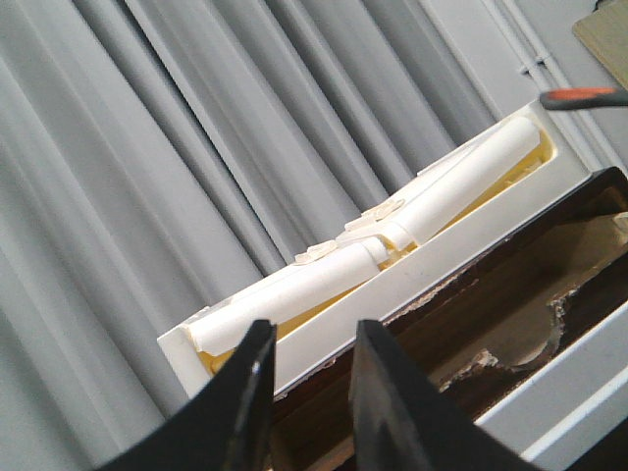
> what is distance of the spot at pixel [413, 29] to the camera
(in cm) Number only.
106.8
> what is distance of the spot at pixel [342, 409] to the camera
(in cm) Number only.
30.2
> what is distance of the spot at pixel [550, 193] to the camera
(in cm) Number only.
35.4
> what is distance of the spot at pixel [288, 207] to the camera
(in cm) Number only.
91.3
